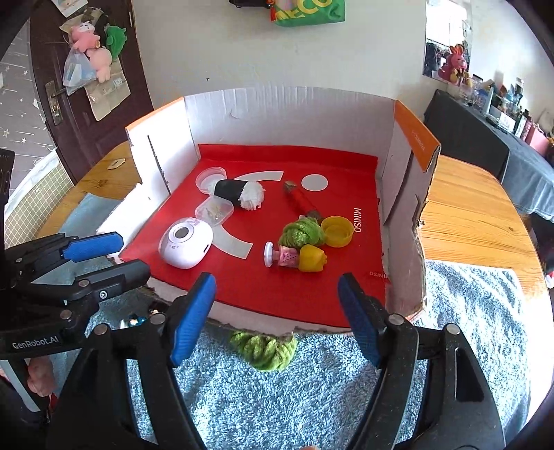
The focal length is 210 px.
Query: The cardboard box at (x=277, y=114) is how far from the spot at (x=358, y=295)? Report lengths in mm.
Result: The direct distance between the spot at (x=358, y=295) and the cardboard box at (x=277, y=114) works out to 230 mm.
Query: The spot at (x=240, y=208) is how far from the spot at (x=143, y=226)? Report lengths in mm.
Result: The direct distance between the spot at (x=143, y=226) and the spot at (x=240, y=208) works out to 124 mm.
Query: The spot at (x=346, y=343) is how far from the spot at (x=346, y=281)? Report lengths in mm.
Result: The direct distance between the spot at (x=346, y=281) and the spot at (x=346, y=343) works out to 65 mm.
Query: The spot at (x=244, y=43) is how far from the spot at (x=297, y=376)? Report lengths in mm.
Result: The direct distance between the spot at (x=297, y=376) and the spot at (x=244, y=43) works out to 1318 mm.
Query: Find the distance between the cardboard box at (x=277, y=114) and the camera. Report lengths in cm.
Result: From where the picture was taken, the cardboard box at (x=277, y=114) is about 24.3 cm away.
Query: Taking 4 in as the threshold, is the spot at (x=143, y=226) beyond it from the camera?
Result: yep
